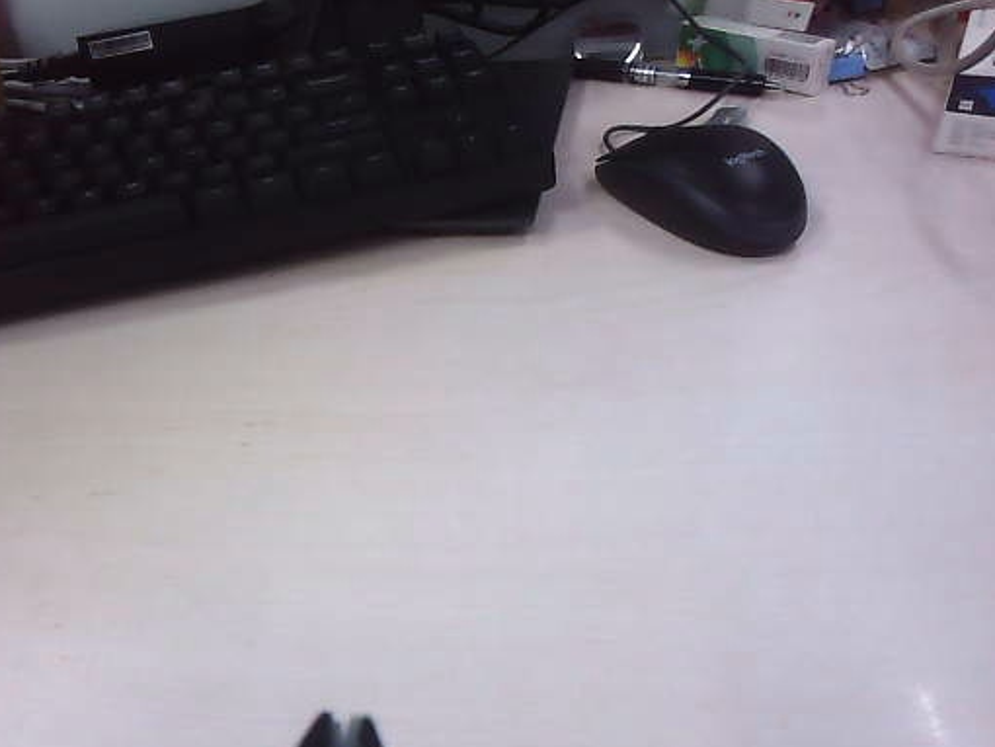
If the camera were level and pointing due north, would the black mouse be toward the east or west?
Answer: East.
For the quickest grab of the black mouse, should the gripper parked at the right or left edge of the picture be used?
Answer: Right.
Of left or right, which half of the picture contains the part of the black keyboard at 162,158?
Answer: Left.
